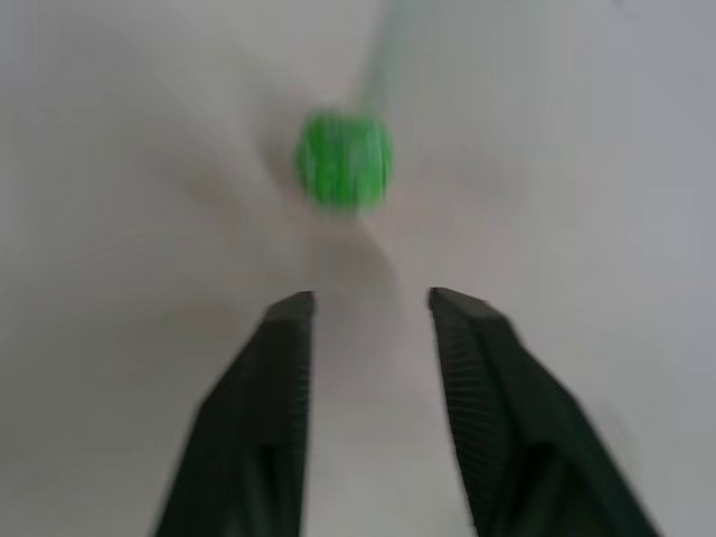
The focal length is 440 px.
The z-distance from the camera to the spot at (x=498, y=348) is 7 centimetres.
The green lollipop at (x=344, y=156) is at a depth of 10 centimetres.
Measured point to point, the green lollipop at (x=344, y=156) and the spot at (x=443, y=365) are 5 centimetres apart.
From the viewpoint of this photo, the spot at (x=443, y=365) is 9 centimetres away.
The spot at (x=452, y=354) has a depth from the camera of 9 centimetres.
